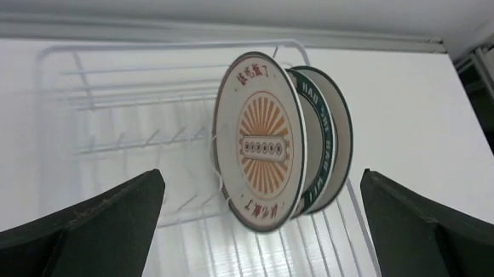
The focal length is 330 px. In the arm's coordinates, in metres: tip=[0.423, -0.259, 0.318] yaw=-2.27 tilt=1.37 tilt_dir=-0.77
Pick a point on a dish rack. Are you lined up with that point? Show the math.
Dish rack: at (123, 110)
Spot straight below the gripper: (190, 263)
Gap right in the picture ≈ -0.110 m
Gap up in the picture ≈ 0.192 m
Picture right, in the arm's axes = (cos(yaw), sin(yaw)) = (cos(-2.27), sin(-2.27)) = (-0.644, -0.765)
Picture up, in the arm's axes = (-sin(yaw), cos(yaw)) = (0.765, -0.644)
Move = gap right * picture right + gap up * picture up = -0.110 * (-0.644, -0.765) + 0.192 * (0.765, -0.644) = (0.218, -0.039) m
New position = tip + move = (0.423, -0.259) + (0.218, -0.039) = (0.641, -0.298) m
Length of the move = sqrt(0.218^2 + (-0.039)^2) = 0.221 m
Lined up (within 0.02 m)? 0.221 >= 0.02, so no
